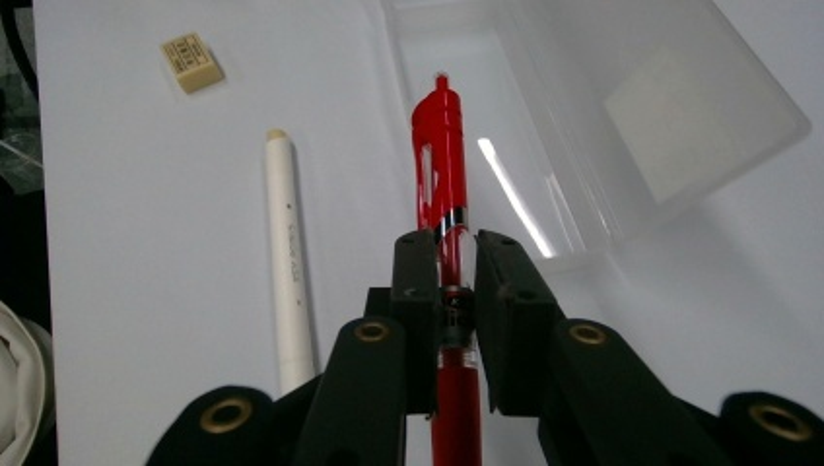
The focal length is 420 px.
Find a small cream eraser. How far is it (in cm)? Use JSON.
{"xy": [195, 70], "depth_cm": 23.6}
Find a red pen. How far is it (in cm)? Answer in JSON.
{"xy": [436, 115], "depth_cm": 11.4}
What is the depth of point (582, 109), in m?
0.232
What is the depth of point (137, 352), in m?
0.175
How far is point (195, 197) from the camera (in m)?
0.211
